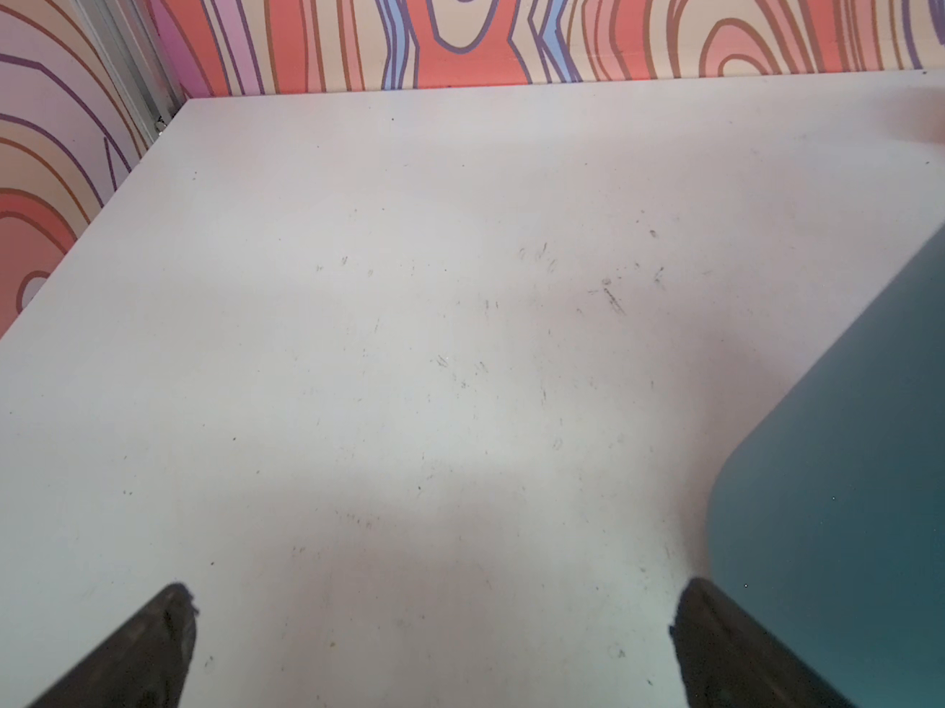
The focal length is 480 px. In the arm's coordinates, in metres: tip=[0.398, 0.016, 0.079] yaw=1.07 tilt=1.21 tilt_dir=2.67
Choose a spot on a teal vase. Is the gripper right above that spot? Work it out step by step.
Teal vase: pixel (933, 438)
Going straight down, the gripper lands at: (441, 686)
Gap right in the image ≈ 0.087 m
Gap up in the image ≈ 0.017 m
Image right, in the arm's axes = (cos(yaw), sin(yaw)) = (cos(1.07), sin(1.07)) = (0.480, 0.877)
Image up, in the arm's axes = (-sin(yaw), cos(yaw)) = (-0.877, 0.480)
Move = gap right * image right + gap up * image up = 0.087 * (0.480, 0.877) + 0.017 * (-0.877, 0.480) = (0.027, 0.084) m
New position = tip + move = (0.398, 0.016) + (0.027, 0.084) = (0.425, 0.100) m
Length of the move = sqrt(0.027^2 + 0.084^2) = 0.088 m
Lined up (within 0.02 m)? 0.088 >= 0.02, so no
